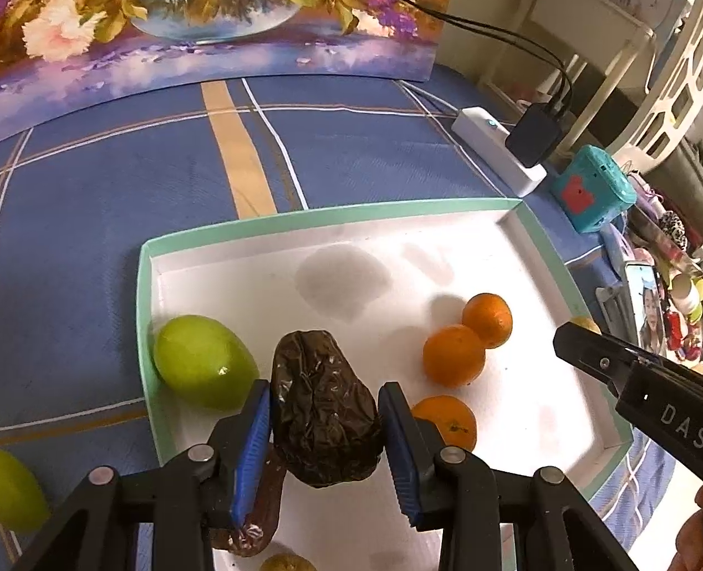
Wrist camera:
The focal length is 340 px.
Operator: distance from camera to the surface at column 405, row 475?
Robot: about 7.6 centimeters
Operator: distance from camera to the wrinkled dark fruit @ column 325, row 417?
Robot: about 9.9 centimeters
Operator: distance from camera to the white tray @ column 427, row 252?
Robot: about 23.5 centimeters
Operator: distance from camera to the surface at column 45, row 383?
Robot: about 12.1 centimeters
